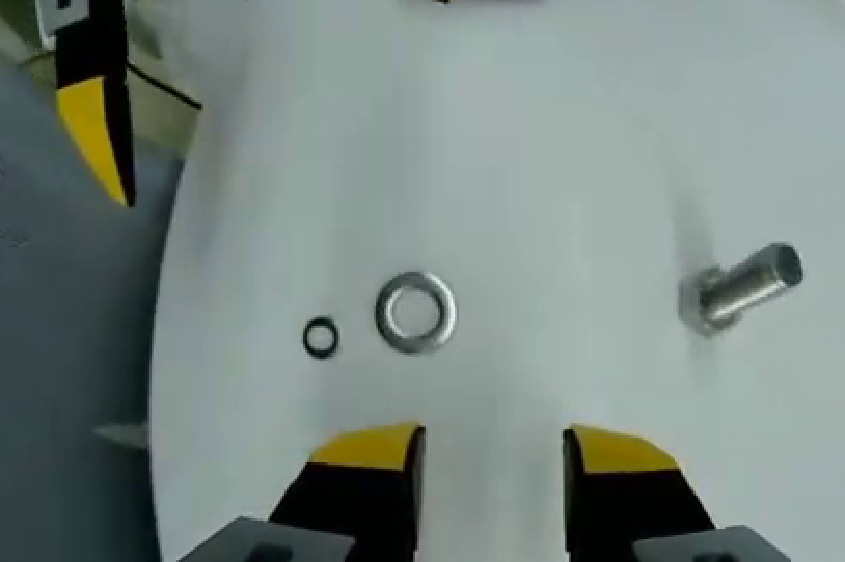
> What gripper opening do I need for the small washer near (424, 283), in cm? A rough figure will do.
Maybe 4 centimeters.
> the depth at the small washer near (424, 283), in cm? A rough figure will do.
Around 20 centimeters.
